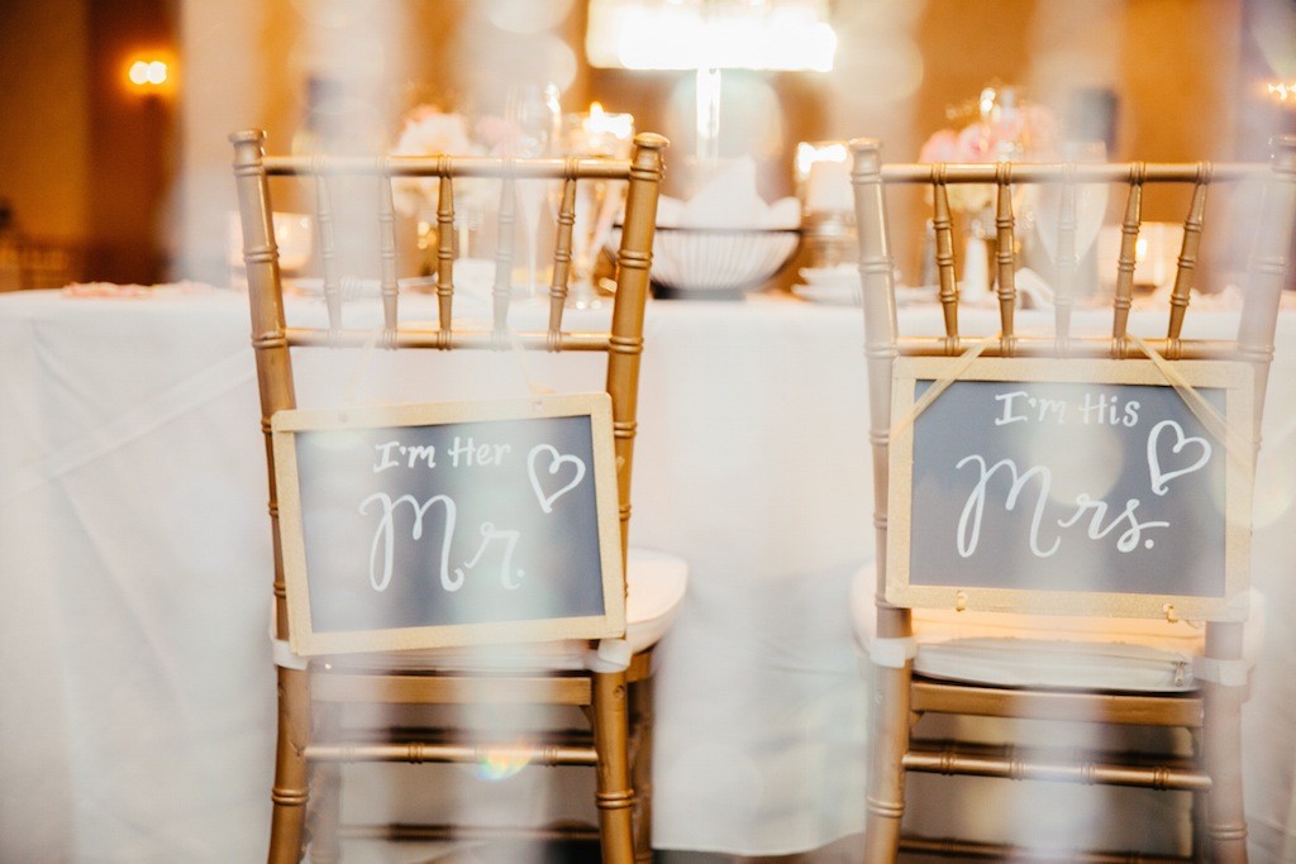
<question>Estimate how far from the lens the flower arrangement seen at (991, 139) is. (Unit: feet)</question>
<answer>About 6 feet</answer>
